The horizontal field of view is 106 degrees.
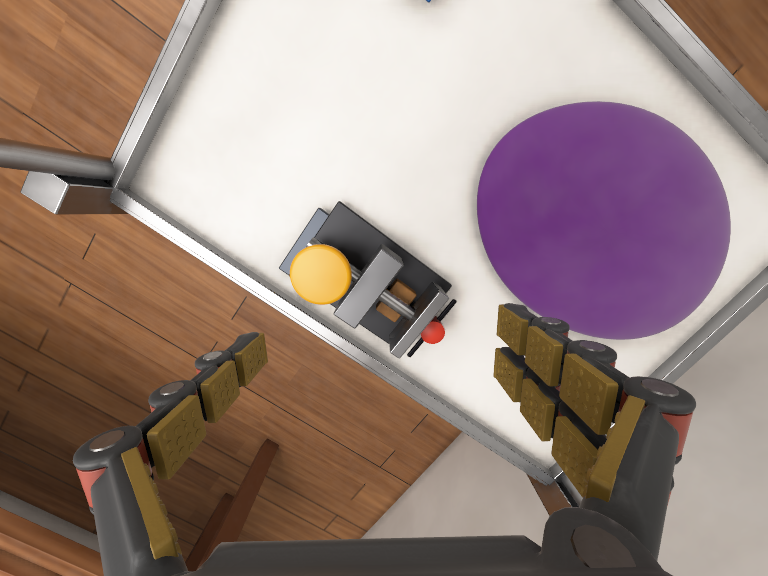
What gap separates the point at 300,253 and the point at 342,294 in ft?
0.183

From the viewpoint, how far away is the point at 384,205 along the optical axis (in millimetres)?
347

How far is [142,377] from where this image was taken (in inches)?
53.47

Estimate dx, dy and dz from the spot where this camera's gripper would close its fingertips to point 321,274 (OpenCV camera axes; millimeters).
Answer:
(-58, -45, 116)

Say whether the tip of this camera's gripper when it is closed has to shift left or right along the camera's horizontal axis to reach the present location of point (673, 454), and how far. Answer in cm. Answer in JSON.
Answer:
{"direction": "right", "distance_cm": 7.0}

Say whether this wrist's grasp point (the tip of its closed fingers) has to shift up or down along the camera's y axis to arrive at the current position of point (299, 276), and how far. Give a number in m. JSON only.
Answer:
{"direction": "up", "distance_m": 0.043}

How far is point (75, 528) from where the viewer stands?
157.0 cm

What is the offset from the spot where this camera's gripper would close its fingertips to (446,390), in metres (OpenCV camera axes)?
(0.089, 0.112, 0.244)

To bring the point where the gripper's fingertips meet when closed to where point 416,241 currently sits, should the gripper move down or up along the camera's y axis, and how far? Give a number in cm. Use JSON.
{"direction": "up", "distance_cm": 8.9}

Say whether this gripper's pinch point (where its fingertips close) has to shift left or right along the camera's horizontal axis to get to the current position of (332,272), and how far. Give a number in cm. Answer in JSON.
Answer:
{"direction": "left", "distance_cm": 4.8}

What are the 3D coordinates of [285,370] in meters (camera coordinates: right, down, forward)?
(-0.456, 0.382, 1.352)

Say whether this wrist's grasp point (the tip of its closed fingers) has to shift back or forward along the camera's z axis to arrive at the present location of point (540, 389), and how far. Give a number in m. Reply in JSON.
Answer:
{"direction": "back", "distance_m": 0.039}

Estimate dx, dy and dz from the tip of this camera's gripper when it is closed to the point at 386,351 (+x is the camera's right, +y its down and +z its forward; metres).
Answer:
(0.005, 0.054, 0.229)

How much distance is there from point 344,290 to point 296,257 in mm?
55

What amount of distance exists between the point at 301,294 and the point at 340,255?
0.180ft

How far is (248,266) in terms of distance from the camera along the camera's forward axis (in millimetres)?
364

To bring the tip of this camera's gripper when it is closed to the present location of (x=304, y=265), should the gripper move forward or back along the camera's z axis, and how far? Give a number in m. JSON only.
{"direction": "forward", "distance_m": 0.114}

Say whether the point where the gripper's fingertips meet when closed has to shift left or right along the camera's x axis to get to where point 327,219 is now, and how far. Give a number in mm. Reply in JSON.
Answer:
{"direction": "left", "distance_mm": 64}

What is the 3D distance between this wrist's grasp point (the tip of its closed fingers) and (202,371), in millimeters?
86

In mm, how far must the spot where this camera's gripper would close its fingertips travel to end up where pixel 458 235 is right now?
232
